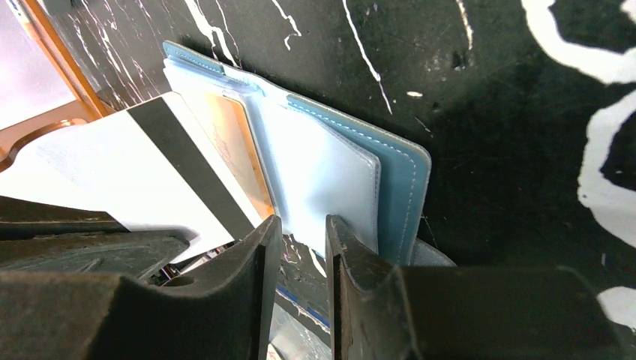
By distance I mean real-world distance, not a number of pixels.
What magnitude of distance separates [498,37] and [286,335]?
1.719 feet

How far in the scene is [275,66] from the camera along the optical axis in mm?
122

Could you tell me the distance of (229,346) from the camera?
6.4 centimetres

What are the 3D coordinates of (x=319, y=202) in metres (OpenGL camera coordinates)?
(0.001, -0.009, -0.146)

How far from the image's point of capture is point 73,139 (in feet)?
0.368

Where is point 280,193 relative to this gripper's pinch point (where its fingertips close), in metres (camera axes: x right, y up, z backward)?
(-0.012, 0.013, -0.020)

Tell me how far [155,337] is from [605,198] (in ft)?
0.277

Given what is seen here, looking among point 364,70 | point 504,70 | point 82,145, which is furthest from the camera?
point 82,145

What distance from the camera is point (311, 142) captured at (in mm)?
123

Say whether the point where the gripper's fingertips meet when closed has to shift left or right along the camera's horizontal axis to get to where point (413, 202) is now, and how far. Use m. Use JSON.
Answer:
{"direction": "right", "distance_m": 0.038}

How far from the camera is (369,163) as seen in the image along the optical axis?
105 mm

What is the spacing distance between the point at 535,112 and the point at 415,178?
3.7 cm

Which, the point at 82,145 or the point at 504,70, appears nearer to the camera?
the point at 504,70

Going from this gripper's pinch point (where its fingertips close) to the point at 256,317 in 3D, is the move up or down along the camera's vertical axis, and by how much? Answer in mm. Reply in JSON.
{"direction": "down", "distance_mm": 19}

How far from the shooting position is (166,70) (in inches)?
6.64

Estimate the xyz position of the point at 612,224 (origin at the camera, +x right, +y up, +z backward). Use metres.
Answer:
(0.061, -0.009, -0.067)

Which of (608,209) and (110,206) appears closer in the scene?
(608,209)

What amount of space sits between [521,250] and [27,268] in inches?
6.84

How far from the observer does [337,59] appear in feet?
0.320

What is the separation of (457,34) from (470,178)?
0.037m

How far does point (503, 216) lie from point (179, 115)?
10.8 centimetres

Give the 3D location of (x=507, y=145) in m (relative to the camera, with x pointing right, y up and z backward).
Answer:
(0.043, 0.009, -0.074)

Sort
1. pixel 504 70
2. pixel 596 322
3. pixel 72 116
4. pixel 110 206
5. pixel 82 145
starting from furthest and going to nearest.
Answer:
pixel 72 116, pixel 110 206, pixel 82 145, pixel 504 70, pixel 596 322

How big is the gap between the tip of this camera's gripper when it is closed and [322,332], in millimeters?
201

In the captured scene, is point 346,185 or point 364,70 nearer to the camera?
point 364,70

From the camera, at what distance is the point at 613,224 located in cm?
6.7

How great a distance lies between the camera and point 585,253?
2.95 inches
